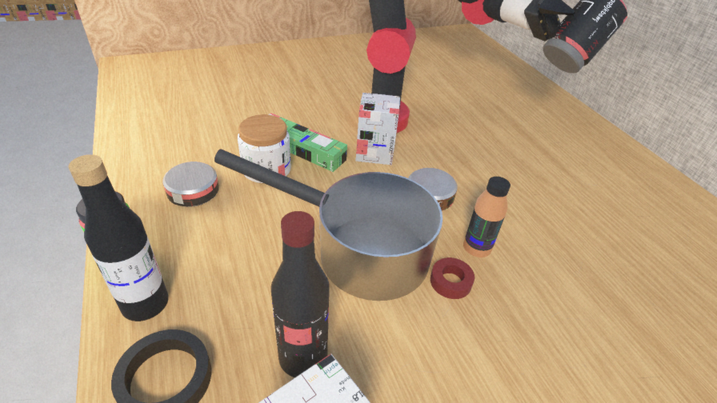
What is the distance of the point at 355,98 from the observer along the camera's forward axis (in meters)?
1.040

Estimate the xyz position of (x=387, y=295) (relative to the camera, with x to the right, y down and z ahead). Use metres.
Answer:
(0.040, 0.129, 0.621)

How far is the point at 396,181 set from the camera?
0.691 meters

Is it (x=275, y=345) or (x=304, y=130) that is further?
(x=304, y=130)

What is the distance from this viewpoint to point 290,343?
49.0 cm

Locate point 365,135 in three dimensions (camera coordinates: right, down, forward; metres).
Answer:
(0.012, -0.119, 0.822)

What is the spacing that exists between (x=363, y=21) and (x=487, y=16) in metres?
0.496

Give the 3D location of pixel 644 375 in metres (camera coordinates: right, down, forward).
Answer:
(0.358, 0.218, 0.569)

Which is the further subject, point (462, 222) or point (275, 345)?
point (462, 222)

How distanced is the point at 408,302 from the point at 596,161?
541mm

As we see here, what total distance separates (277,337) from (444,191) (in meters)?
0.382

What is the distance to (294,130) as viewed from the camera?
861 mm

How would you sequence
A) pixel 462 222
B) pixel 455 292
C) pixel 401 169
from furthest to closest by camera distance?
pixel 401 169, pixel 462 222, pixel 455 292

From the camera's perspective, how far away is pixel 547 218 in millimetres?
775

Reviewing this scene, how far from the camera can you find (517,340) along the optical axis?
59.5 centimetres

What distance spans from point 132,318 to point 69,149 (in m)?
1.714

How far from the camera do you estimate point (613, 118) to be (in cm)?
102.2

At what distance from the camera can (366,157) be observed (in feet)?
2.805

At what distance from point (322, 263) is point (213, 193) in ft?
0.757

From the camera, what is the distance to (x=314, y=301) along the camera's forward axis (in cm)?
44.9

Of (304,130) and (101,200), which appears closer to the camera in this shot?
(101,200)

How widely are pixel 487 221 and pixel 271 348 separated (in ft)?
1.121

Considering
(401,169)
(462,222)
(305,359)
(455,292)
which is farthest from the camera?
(401,169)
